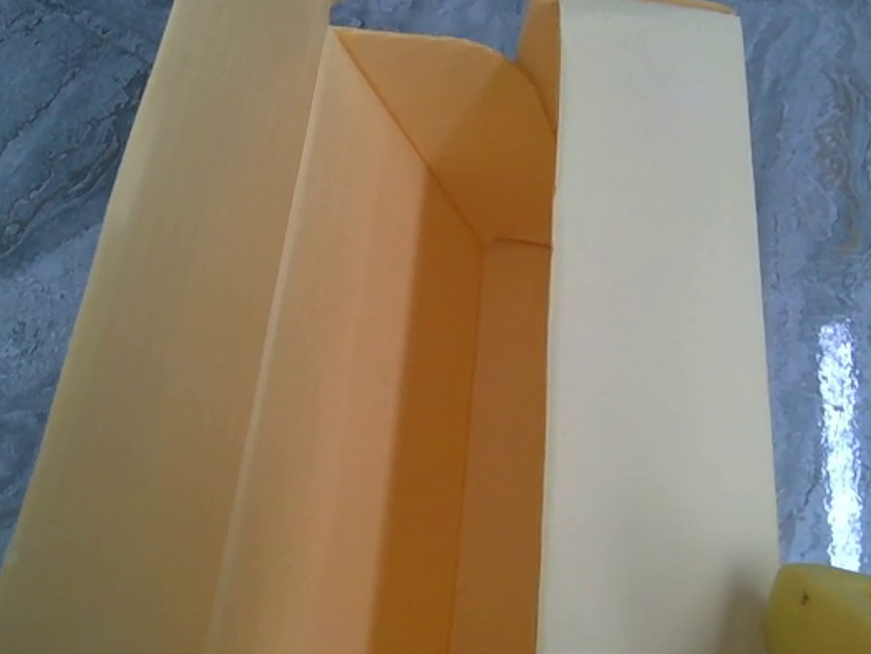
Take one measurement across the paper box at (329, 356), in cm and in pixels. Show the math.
Actual span: about 10.2 cm
Edge pixels: (68, 356), (763, 356)
Span in pixels = 763 - 68 = 695 px
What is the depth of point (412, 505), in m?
0.166
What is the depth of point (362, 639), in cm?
14.2
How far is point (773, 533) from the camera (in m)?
0.094
